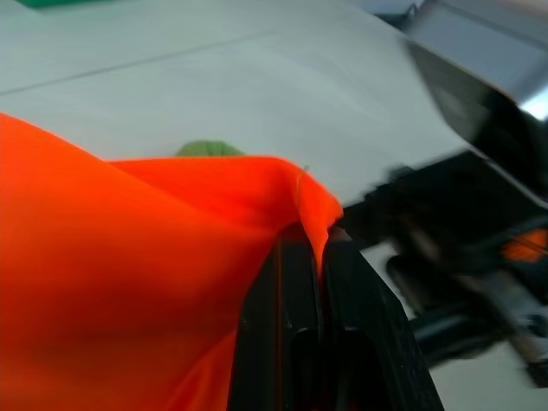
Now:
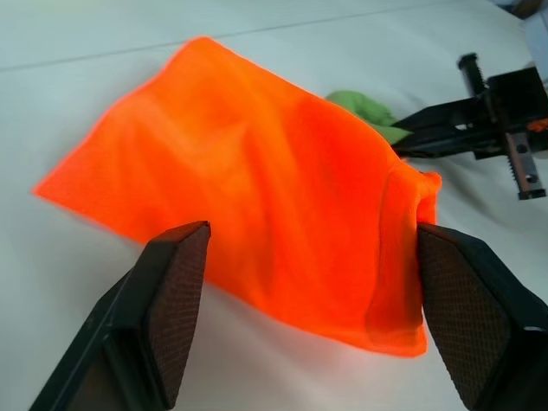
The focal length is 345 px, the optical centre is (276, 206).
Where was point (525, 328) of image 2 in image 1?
on the gripper
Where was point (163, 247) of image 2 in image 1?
on the gripper
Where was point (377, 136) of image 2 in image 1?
moved
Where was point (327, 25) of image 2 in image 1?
[180, 64]
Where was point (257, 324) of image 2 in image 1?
out of view
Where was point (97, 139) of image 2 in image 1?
out of view
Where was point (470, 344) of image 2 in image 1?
on the gripper
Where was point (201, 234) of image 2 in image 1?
on the gripper
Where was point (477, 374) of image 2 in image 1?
on the gripper
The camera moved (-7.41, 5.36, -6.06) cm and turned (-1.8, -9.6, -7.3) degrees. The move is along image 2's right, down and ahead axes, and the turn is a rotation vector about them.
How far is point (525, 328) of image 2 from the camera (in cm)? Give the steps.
Match in image 1: it moves with the camera, so can't triangulate
Depth by eye ≈ 5.7 cm
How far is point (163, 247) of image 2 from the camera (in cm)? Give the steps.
Match in image 1: it moves with the camera, so can't triangulate
Depth by eye ≈ 7.8 cm
